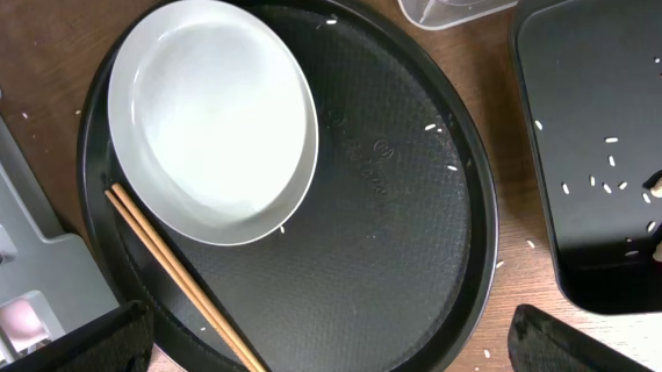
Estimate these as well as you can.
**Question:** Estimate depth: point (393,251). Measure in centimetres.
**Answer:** 28.3 centimetres or so.

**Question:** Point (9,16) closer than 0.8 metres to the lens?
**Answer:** Yes.

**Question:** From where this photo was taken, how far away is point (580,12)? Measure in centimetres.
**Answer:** Looks like 21.3 centimetres.

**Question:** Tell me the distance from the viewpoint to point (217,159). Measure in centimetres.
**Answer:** Point (217,159) sits about 31.2 centimetres away.

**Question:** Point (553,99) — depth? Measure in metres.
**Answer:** It's roughly 0.229 metres from the lens.

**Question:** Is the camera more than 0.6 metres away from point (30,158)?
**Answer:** No.

